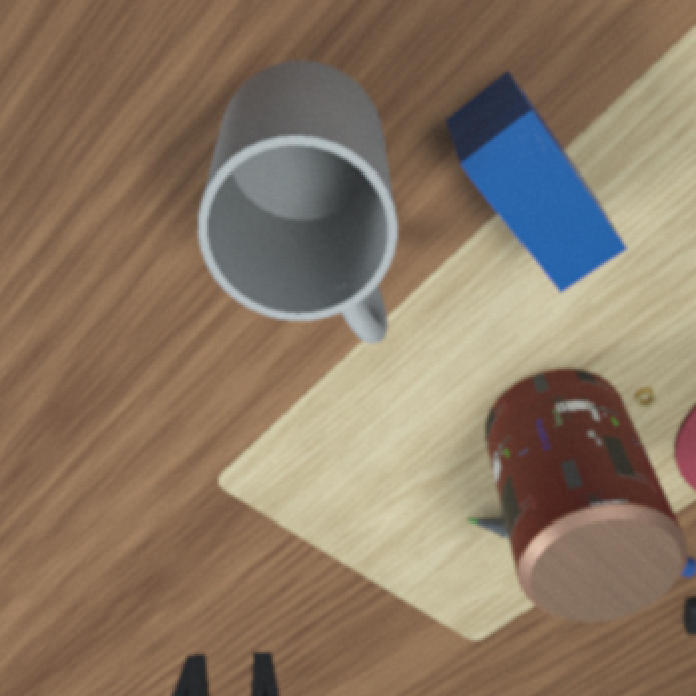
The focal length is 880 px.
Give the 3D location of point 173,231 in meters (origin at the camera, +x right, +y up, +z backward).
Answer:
(-0.080, 0.053, -0.410)

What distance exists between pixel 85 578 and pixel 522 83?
14.94 inches

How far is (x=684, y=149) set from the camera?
15.59 inches

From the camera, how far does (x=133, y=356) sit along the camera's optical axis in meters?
0.447

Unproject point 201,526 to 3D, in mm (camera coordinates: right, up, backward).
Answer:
(-87, -106, -513)

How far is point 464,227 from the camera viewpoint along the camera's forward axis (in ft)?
1.357

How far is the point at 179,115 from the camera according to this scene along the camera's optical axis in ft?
1.253

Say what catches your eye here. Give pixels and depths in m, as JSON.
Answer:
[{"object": "mug", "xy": [301, 199], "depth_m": 0.399}, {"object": "nut", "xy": [648, 400], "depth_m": 0.467}, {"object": "can", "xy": [580, 498], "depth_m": 0.374}, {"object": "block", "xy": [532, 183], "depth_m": 0.349}]

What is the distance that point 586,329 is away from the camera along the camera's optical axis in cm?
44.5

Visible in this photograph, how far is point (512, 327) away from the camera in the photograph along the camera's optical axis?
0.443 meters

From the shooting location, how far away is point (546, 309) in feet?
1.437

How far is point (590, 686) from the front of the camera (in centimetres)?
60.7
